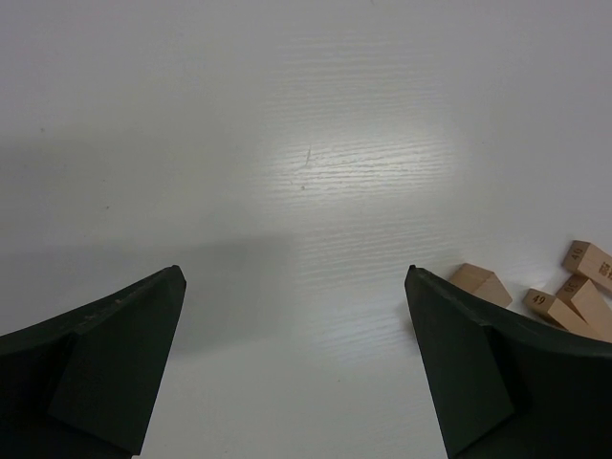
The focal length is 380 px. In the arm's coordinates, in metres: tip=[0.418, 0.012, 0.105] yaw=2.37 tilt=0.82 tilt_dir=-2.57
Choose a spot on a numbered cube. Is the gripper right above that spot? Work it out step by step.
Numbered cube: at (481, 282)
Where the gripper would land: (263, 247)
Gap right in the picture ≈ 0.148 m
Gap up in the picture ≈ -0.028 m
Picture right, in the arm's axes = (cos(yaw), sin(yaw)) = (cos(2.37), sin(2.37)) = (-0.717, 0.697)
Picture up, in the arm's axes = (-sin(yaw), cos(yaw)) = (-0.697, -0.717)
Move = gap right × picture right + gap up × picture up = 0.148 × (-0.717, 0.697) + (-0.028) × (-0.697, -0.717) = (-0.087, 0.123) m
New position = tip + move = (0.418, 0.012) + (-0.087, 0.123) = (0.331, 0.135) m
Distance to move = √((-0.087)² + 0.123²) = 0.151 m
Lined up (within 0.02 m)? 0.151 ≥ 0.02, so no
